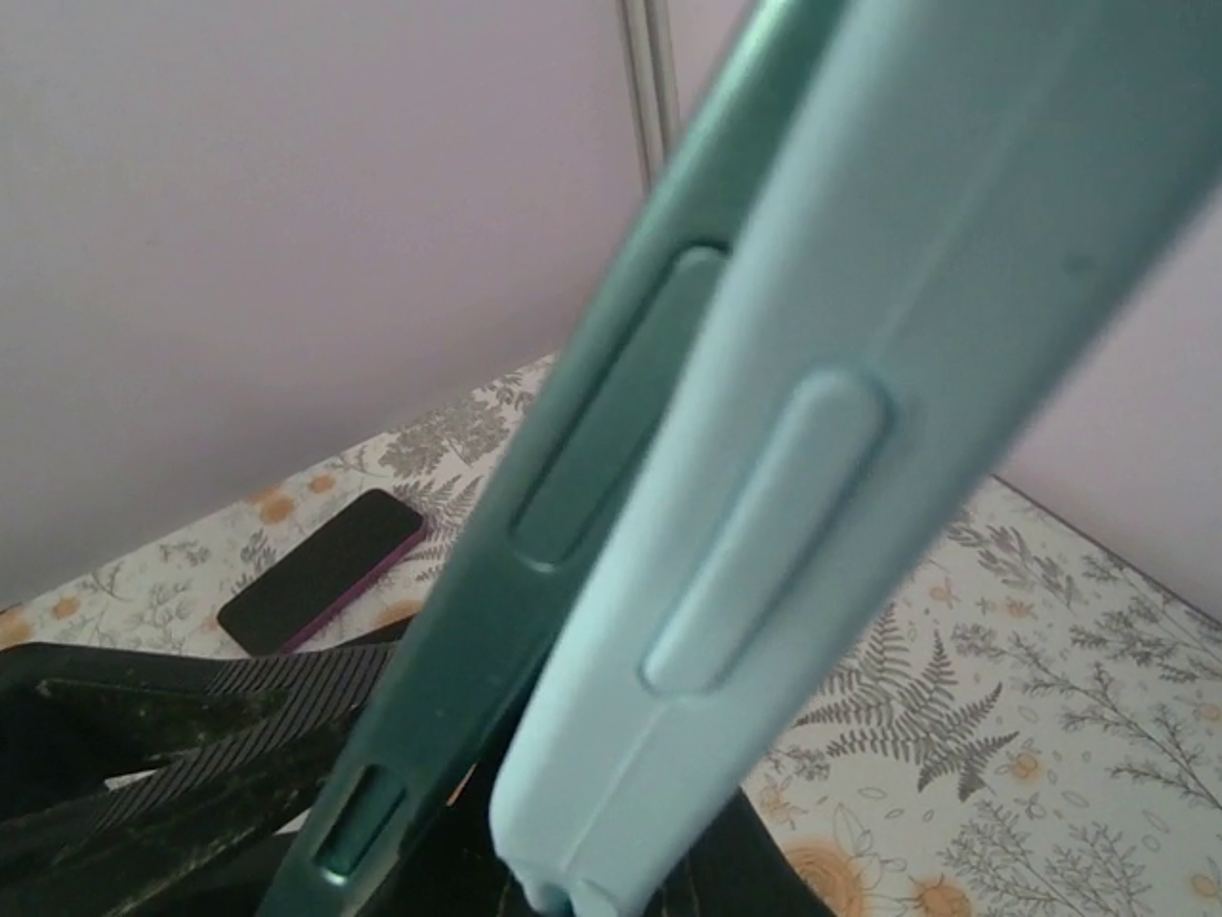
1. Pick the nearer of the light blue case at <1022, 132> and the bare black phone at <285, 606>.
Should be the light blue case.
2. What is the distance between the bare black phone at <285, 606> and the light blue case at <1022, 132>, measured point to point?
57.7 cm
